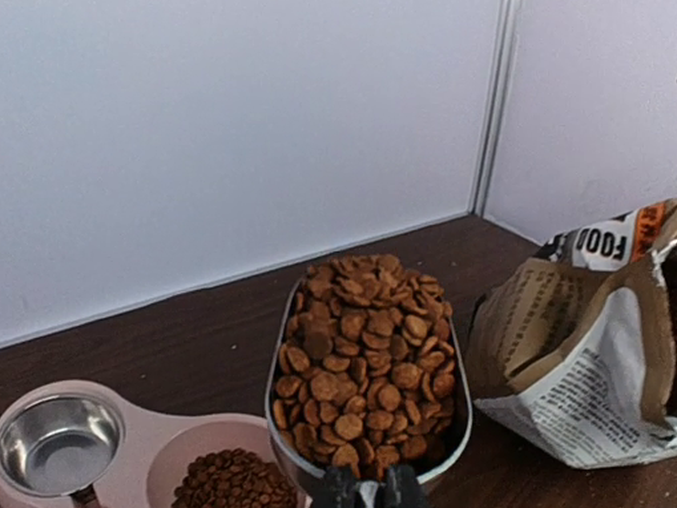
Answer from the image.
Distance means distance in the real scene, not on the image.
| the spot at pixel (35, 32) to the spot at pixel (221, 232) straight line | 37 cm |
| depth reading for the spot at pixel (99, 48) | 43 cm |
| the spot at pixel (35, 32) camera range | 38 cm |
